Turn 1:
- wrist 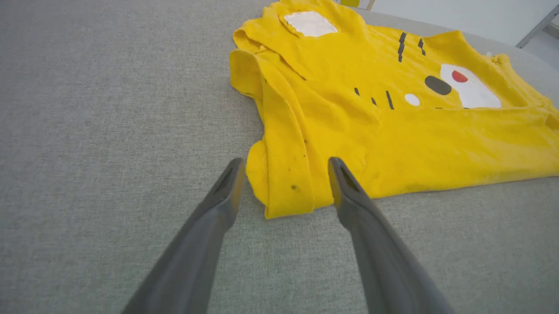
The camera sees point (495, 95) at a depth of 10.5 in.
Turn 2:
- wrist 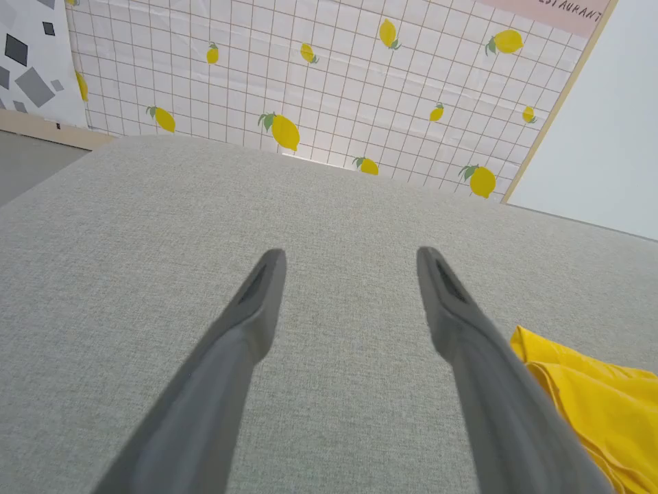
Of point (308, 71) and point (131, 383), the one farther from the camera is point (308, 71).
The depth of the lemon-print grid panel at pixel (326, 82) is 32.7 in.
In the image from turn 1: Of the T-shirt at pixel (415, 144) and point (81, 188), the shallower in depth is point (81, 188).
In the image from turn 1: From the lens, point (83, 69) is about 7.0 in away.
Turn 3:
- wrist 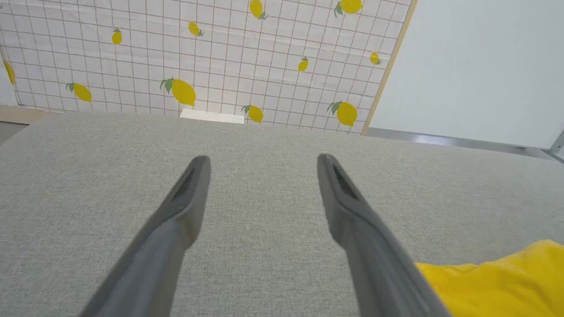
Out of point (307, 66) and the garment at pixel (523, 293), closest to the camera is the garment at pixel (523, 293).
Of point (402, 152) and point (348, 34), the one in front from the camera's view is point (402, 152).
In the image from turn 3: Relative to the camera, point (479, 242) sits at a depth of 12.3 in.
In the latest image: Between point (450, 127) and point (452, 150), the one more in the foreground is point (452, 150).
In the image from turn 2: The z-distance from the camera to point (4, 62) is 33.5 in.
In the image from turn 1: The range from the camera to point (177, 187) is 5.7 in.
